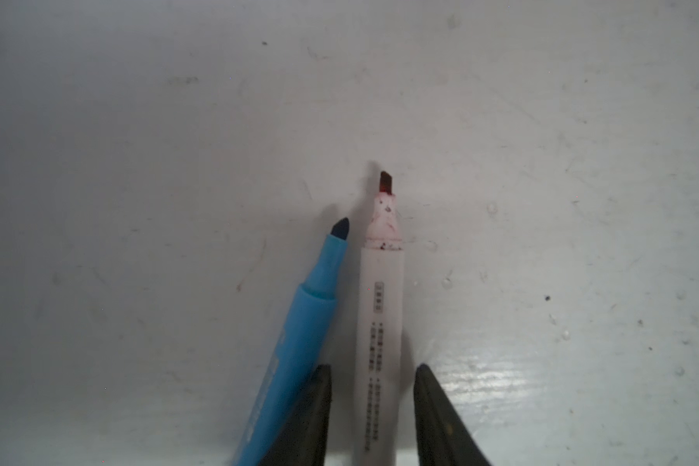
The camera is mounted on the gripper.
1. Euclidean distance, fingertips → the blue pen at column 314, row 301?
3.4 cm.
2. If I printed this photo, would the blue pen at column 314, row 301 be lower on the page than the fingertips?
No.
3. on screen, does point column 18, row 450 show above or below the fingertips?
Below.
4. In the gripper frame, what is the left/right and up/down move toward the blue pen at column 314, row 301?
1.9 cm to the left; 2.8 cm up.
